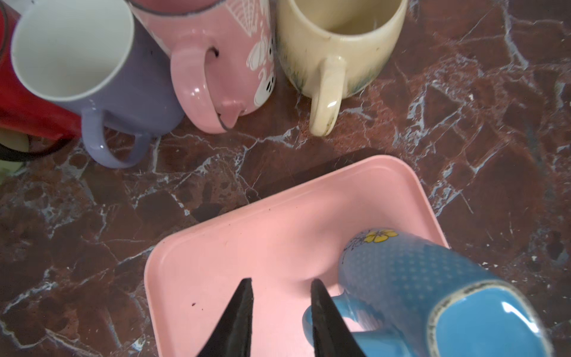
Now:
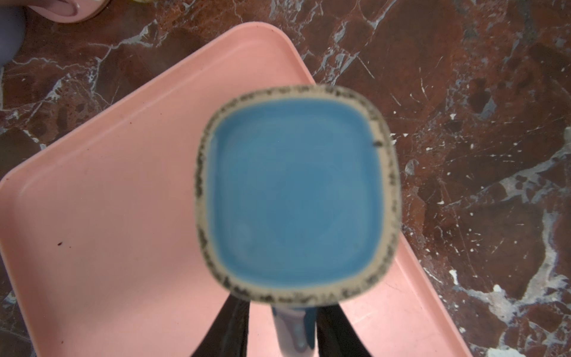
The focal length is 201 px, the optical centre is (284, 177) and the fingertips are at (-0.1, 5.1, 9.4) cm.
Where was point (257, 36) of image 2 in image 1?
[389, 166]
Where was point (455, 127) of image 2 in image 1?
[536, 268]
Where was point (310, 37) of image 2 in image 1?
[424, 169]
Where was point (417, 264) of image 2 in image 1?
out of view
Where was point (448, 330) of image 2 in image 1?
out of view
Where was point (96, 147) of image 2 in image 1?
[237, 224]
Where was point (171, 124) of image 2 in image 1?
[305, 218]
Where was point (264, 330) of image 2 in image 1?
out of view
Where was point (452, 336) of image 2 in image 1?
out of view
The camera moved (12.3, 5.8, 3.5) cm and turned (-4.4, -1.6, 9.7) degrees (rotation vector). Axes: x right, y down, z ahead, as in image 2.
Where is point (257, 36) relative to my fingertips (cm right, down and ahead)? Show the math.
In image 1: (389, 166)
Lens distortion: small
Without the rotation = (389, 166) rotated by (4.4, 1.6, -9.7) degrees = (393, 132)
Parallax in x = 393 - 257 = 136 px
Pixels from centre = 393 - 284 = 109 px
Depth = (focal length * move right - pixels from centre * move ahead) / parallax = (201 * 12.3 - 109 * 3.5) / 136 = (2472.3 - 381.5) / 136 = 2090.8 / 136 = 15.4 cm
Right of the camera ≈ -2.1 cm
Down from the camera ≈ -10.2 cm
From the fingertips = (right, down, depth) - fingertips = (-2.1, -10.2, 15.4) - (-0.1, 5.1, 9.4) = (-2.0, -15.3, 6.0) cm
Between the fingers? no
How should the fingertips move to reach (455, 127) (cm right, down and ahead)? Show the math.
In image 1: (536, 268)
Lens distortion: small
Without the rotation = (536, 268) rotated by (4.4, 1.6, -9.7) degrees = (555, 209)
Parallax in x = 555 - 455 = 100 px
Pixels from centre = 555 - 284 = 271 px
Depth = (focal length * move right - pixels from centre * move ahead) / parallax = (201 * 12.3 - 271 * 3.5) / 100 = (2472.3 - 948.5) / 100 = 1523.8 / 100 = 15.2 cm
Right of the camera ≈ 13.0 cm
Down from the camera ≈ -3.6 cm
From the fingertips = (right, down, depth) - fingertips = (13.0, -3.6, 15.2) - (-0.1, 5.1, 9.4) = (13.1, -8.7, 5.8) cm
Between the fingers? no
